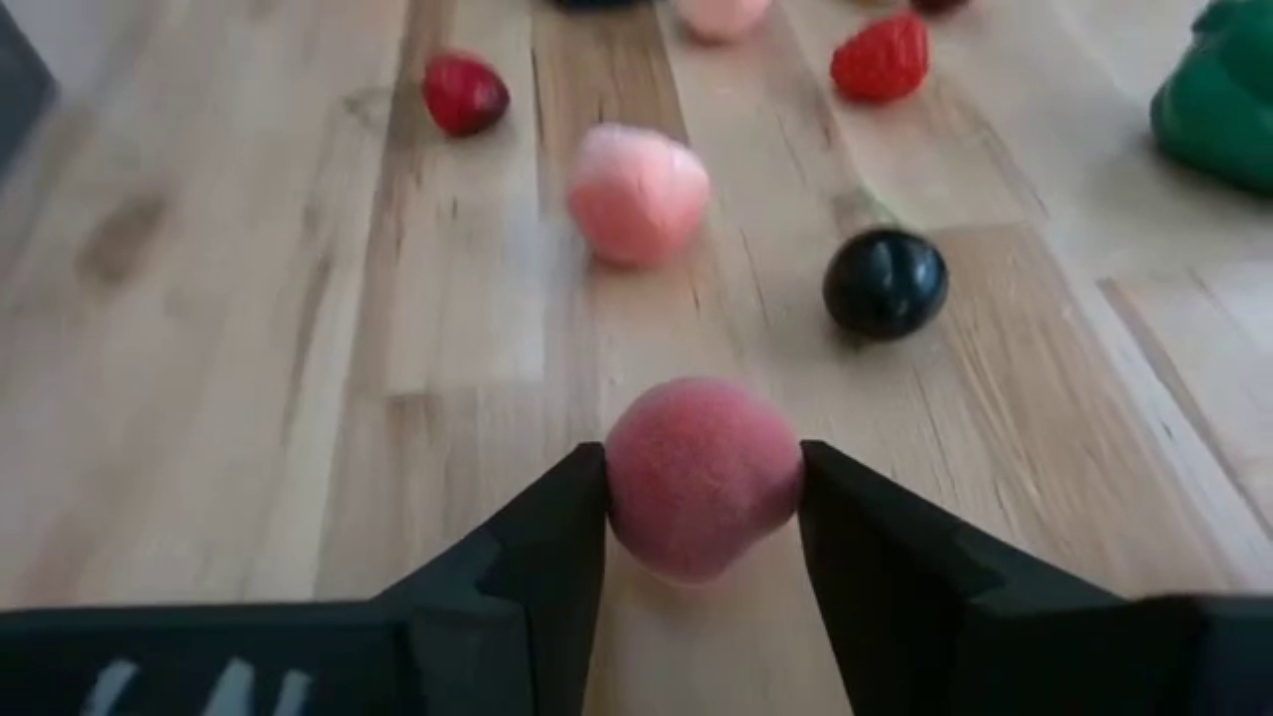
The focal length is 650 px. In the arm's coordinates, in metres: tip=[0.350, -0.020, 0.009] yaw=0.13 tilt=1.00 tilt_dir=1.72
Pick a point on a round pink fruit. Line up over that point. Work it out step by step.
Round pink fruit: at (701, 474)
Spot straight below the gripper: (711, 468)
Offset right in the picture ≈ -0.002 m
Offset up in the picture ≈ -0.006 m
Picture right, in the arm's axes = (cos(yaw), sin(yaw)) = (cos(0.13), sin(0.13)) = (0.992, 0.130)
Picture up, in the arm's axes = (-sin(yaw), cos(yaw)) = (-0.130, 0.992)
Move = offset right × picture right + offset up × picture up = -0.002 × (0.992, 0.130) + (-0.006) × (-0.130, 0.992) = (-0.001, -0.006) m
Goal = tip + move = (0.350, -0.020) + (-0.001, -0.006) = (0.349, -0.026) m
Length of the move = √((-0.001)² + (-0.006)²) = 0.006 m
Lined up to begin with (within 0.02 m)? 0.006 < 0.02, so yes
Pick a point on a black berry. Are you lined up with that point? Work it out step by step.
Black berry: at (886, 281)
Spot straight below the gripper: (711, 468)
Offset right in the picture ≈ 0.038 m
Offset up in the picture ≈ 0.041 m
Picture right, in the arm's axes = (cos(yaw), sin(yaw)) = (cos(0.13), sin(0.13)) = (0.992, 0.130)
Picture up, in the arm's axes = (-sin(yaw), cos(yaw)) = (-0.130, 0.992)
Move = offset right × picture right + offset up × picture up = 0.038 × (0.992, 0.130) + 0.041 × (-0.130, 0.992) = (0.032, 0.046) m
Goal = tip + move = (0.350, -0.020) + (0.032, 0.046) = (0.382, 0.026) m
Length of the move = √(0.032² + 0.046²) = 0.056 m
Lined up (within 0.02 m)? 0.056 ≥ 0.02, so no
